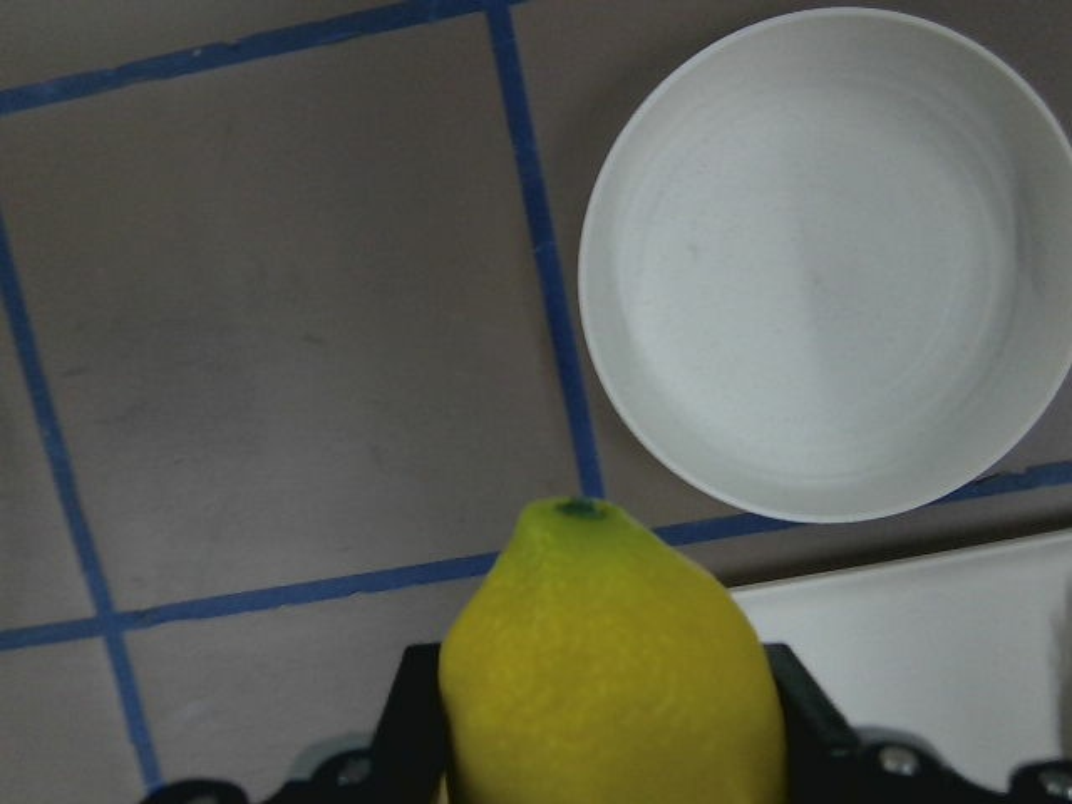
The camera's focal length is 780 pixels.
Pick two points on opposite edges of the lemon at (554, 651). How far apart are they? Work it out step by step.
Actual size ~ 5.7 cm
Edges: (441, 651), (762, 651)
Apparent size = 762 - 441 = 321 px
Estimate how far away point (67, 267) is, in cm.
34.2
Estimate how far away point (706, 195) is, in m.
0.320
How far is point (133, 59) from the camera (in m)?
0.327
